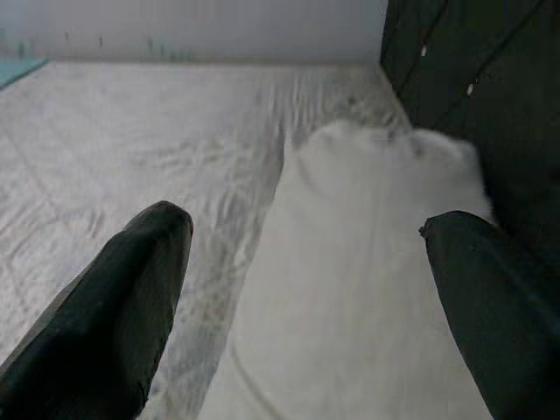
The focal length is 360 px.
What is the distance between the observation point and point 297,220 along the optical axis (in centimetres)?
42.9

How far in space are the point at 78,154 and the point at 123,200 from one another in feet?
0.78

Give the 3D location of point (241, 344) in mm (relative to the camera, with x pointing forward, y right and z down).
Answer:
(336, -38, 129)

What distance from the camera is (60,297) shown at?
0.06m

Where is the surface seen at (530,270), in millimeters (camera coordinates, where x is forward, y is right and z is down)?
(68, 48, 12)

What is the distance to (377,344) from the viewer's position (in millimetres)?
290

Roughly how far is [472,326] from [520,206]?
0.49 m

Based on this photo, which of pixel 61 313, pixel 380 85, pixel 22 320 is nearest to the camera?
pixel 61 313

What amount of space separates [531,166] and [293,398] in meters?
0.41

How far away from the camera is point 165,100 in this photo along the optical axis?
1038 millimetres

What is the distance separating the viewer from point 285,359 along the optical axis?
0.30m

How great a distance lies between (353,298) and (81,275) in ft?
0.93

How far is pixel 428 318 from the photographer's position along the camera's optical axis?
30.1 cm

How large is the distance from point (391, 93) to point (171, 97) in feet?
2.11

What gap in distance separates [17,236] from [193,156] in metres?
0.36

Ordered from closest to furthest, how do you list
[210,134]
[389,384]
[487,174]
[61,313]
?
[61,313]
[389,384]
[487,174]
[210,134]

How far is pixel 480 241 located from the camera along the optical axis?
0.08 metres

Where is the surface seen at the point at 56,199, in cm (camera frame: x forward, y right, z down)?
(68.6, -43.7, -1.7)

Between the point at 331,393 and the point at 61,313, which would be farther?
the point at 331,393

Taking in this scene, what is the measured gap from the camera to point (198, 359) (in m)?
0.44

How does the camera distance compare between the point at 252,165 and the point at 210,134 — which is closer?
the point at 252,165

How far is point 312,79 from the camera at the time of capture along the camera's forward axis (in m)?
1.13
